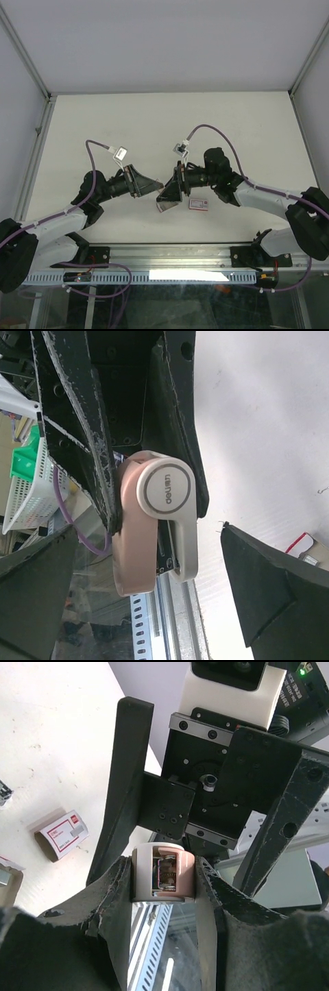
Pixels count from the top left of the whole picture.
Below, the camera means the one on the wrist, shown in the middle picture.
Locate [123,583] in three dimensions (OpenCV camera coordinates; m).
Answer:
(-0.018, 0.038, 0.114)

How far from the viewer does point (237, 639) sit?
0.840ft

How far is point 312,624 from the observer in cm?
6.7

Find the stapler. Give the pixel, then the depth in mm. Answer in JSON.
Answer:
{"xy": [158, 516], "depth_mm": 109}

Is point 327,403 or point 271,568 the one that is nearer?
point 271,568

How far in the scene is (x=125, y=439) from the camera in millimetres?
172

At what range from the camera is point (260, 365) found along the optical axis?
1.081ft

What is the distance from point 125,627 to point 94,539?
19.6 centimetres

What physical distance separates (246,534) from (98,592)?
1.311ft

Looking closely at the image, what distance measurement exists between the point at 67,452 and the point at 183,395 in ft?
0.234

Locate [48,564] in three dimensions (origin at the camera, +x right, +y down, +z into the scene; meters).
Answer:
(-0.046, 0.027, 0.103)

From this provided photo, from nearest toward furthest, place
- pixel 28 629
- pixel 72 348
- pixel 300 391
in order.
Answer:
pixel 28 629 → pixel 72 348 → pixel 300 391

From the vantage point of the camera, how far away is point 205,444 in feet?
1.192

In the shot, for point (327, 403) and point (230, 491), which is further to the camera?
point (230, 491)

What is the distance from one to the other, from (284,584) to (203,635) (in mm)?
238

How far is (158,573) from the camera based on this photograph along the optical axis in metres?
0.125

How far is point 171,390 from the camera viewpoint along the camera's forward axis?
12.6 centimetres

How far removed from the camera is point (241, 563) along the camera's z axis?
11.9cm
